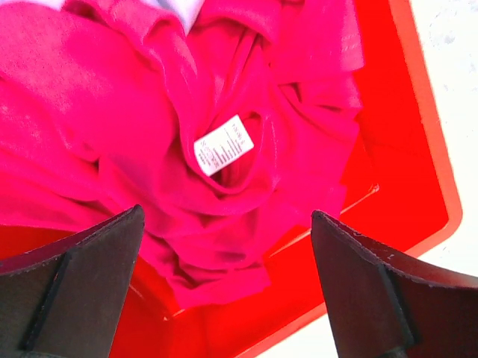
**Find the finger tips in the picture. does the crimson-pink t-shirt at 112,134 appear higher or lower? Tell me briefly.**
In the picture, the crimson-pink t-shirt at 112,134 appears higher than the finger tips.

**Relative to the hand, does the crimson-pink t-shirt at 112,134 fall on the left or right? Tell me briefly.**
Left for the crimson-pink t-shirt at 112,134.

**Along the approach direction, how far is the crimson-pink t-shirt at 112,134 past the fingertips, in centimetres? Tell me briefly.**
About 2.6cm.

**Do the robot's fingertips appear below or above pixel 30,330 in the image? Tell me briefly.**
The robot's fingertips appear above pixel 30,330 in the image.

